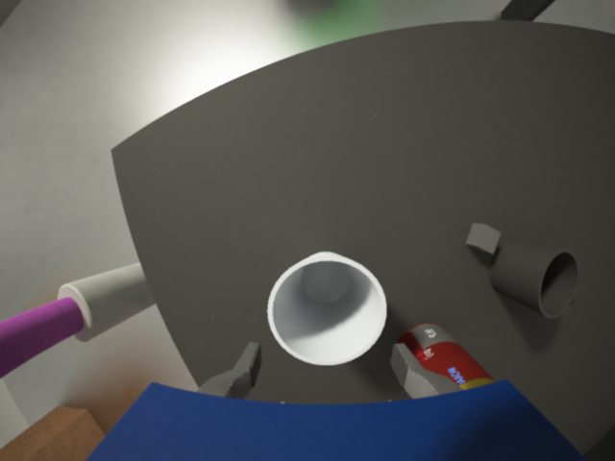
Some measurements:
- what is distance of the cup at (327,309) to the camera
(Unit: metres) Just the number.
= 0.248
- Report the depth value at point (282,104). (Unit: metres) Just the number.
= 0.256
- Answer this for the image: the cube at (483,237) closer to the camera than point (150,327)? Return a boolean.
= True
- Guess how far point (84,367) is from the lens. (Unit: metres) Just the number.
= 1.209
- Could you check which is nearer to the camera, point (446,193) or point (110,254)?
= point (446,193)
